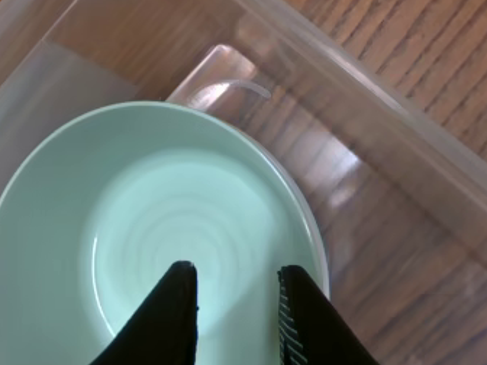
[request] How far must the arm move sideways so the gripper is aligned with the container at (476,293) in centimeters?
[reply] Right by 9.1 cm
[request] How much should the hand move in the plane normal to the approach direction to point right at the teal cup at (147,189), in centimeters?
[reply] Left by 3.8 cm, down by 4.0 cm
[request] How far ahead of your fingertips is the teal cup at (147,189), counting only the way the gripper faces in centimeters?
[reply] Approx. 9.0 cm
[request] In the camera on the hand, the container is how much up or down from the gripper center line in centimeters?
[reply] Down by 6.8 cm
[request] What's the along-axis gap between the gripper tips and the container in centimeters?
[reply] Approx. 6.0 cm
